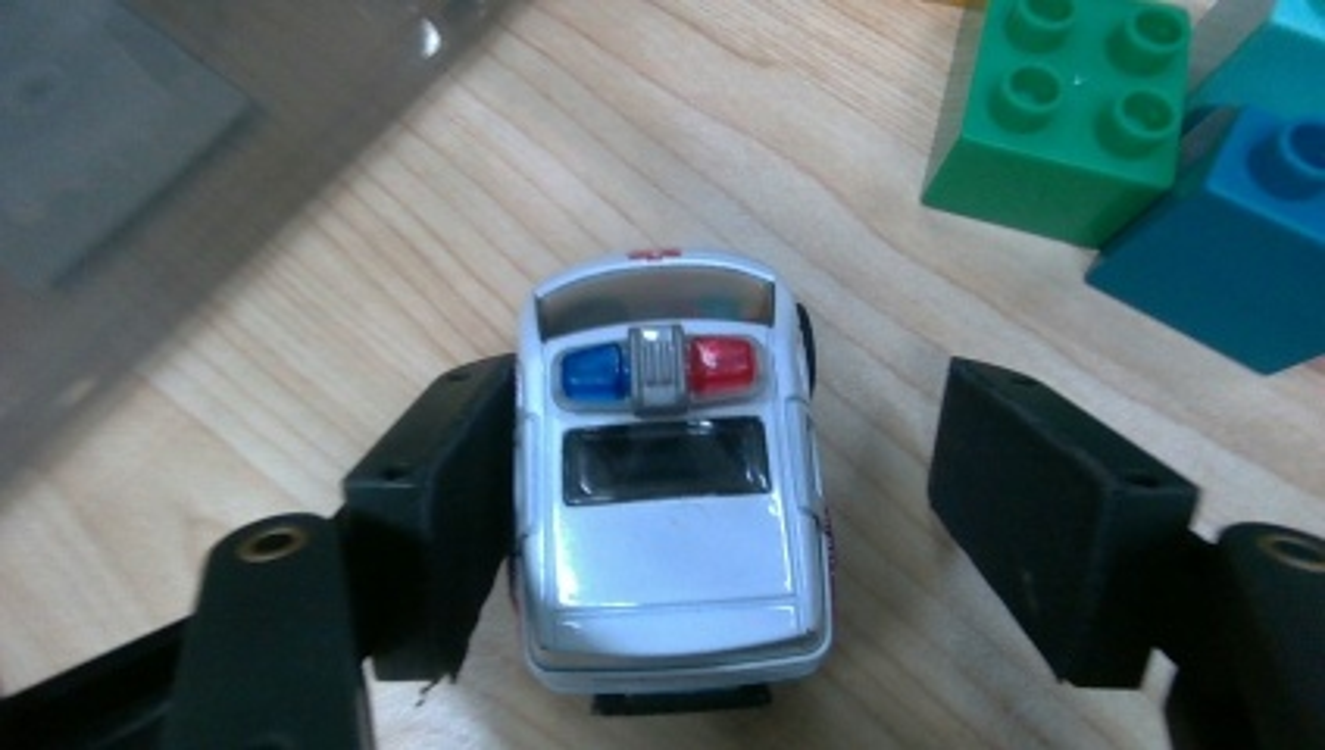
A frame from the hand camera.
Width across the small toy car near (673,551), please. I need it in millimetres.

34 millimetres

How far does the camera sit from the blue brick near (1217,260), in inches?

3.8 inches

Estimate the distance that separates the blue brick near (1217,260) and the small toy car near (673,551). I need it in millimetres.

90 millimetres

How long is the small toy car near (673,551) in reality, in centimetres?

5.1 centimetres

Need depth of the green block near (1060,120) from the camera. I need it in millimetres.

104 millimetres

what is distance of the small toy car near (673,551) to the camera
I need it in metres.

0.073 metres

